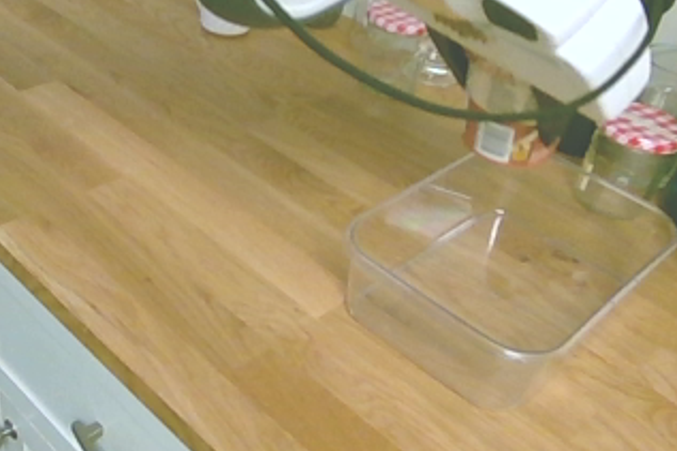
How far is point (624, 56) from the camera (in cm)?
43.3
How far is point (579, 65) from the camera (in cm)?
42.4
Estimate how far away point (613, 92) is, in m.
0.446
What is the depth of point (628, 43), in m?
0.430
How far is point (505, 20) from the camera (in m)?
0.427
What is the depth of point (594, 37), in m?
0.420
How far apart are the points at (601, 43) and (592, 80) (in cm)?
1.9
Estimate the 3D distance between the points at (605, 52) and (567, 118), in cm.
13.9
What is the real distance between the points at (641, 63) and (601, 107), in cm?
3.0
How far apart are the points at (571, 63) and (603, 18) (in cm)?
2.6
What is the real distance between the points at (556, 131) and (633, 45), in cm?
13.2
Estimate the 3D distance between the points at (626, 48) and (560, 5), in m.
0.055
